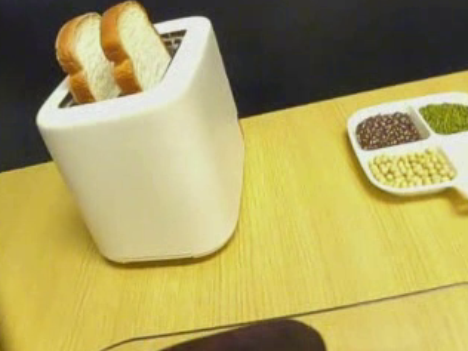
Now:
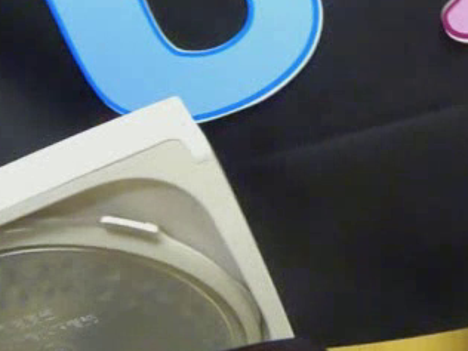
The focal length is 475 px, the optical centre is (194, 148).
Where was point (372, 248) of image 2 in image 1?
[32, 81]
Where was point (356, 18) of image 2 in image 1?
out of view
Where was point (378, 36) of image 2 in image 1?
out of view
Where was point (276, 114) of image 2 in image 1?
out of view
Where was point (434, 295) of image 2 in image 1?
hidden
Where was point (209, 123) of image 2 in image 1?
out of view
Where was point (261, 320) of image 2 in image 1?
out of view
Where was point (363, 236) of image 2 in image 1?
[23, 71]
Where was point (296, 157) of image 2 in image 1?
out of view
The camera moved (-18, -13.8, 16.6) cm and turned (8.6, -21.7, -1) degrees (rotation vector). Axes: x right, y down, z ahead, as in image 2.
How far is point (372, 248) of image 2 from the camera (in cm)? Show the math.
Match in image 1: (32, 81)
Lens distortion: too large to triangulate
Depth by eye ≈ 51.3 cm
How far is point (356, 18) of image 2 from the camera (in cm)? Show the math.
Match in image 1: out of view, so can't triangulate
Depth by eye ≈ 43.6 cm
